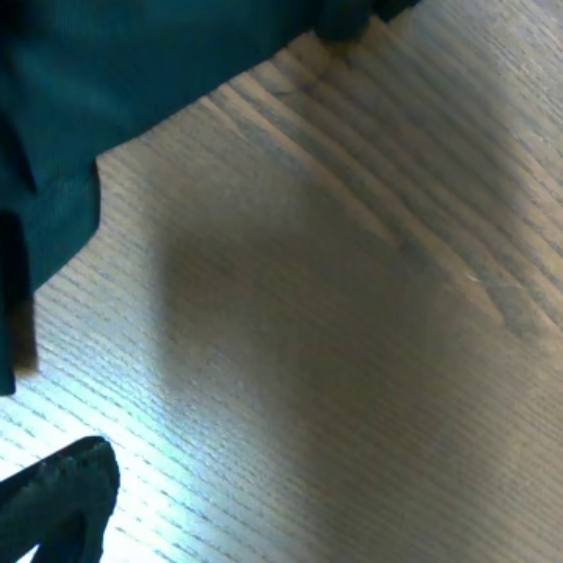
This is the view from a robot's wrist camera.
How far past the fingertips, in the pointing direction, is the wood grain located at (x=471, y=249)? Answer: 13.9 cm
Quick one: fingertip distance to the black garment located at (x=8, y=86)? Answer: 16.0 cm
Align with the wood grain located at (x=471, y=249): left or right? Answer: right
